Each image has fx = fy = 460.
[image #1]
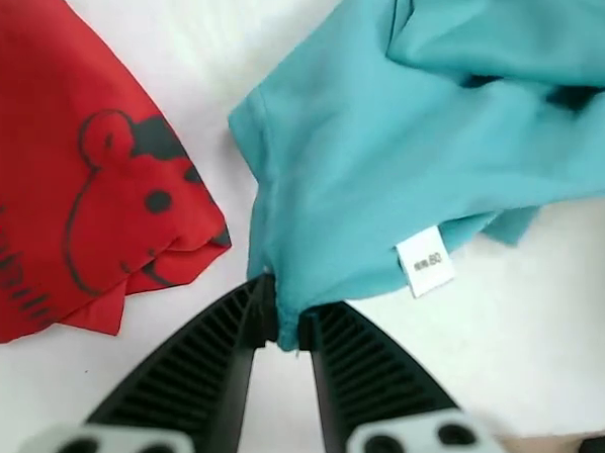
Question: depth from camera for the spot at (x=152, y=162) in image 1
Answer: 7.2 inches

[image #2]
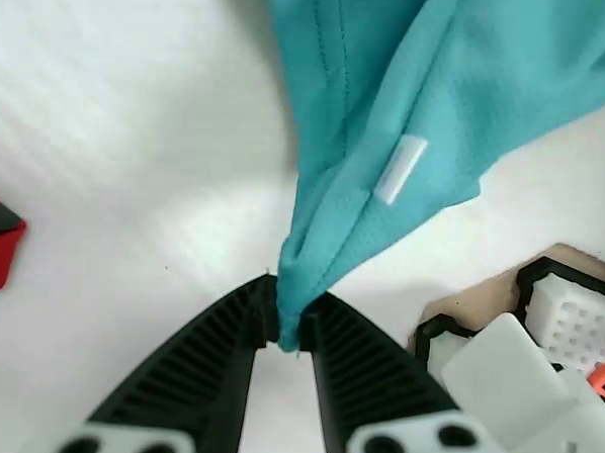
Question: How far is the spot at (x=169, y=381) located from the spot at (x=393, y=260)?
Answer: 5.1 inches

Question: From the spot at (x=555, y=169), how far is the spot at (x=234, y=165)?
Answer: 5.1 inches

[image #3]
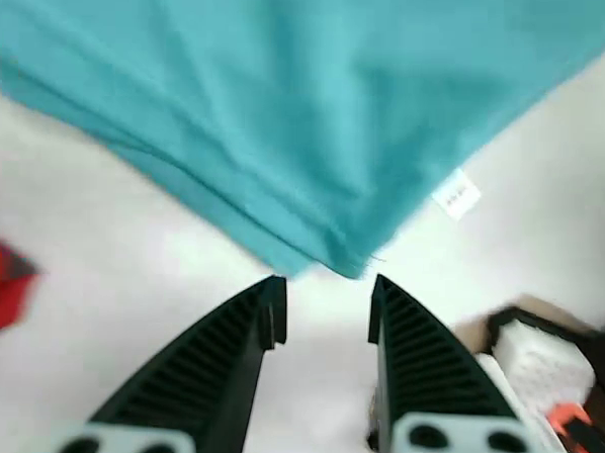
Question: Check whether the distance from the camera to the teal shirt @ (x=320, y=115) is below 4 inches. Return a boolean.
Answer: false

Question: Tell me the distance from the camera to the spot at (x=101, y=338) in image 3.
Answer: 8.4 inches

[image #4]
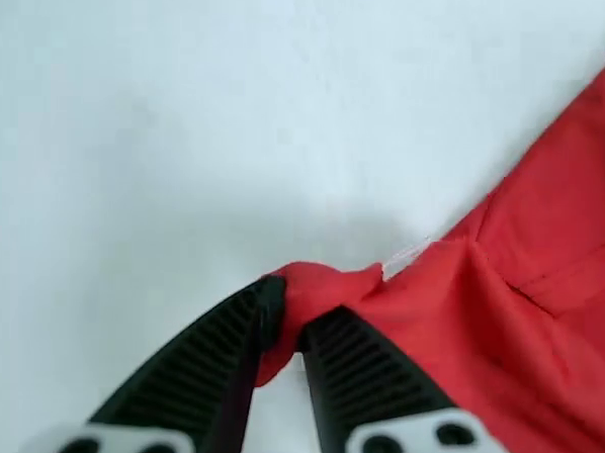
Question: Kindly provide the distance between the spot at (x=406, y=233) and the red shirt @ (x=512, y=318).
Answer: 2.4 inches

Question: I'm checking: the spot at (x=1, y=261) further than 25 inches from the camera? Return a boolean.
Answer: false

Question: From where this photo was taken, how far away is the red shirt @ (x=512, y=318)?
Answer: 6.5 inches

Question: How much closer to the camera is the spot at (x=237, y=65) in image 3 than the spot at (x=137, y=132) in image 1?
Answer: 1.4 inches

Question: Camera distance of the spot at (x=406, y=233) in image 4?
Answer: 8.3 inches

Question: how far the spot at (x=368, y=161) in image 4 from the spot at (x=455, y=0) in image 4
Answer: 3.1 inches

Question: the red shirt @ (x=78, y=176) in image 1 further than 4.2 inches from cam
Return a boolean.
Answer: true

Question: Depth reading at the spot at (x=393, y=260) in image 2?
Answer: 7.9 inches

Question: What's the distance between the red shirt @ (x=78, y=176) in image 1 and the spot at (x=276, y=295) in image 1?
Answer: 4.4 inches

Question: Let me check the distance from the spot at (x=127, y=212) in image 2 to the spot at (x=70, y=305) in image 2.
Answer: 2.0 inches

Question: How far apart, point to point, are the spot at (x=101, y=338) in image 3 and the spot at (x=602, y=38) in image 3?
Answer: 9.2 inches

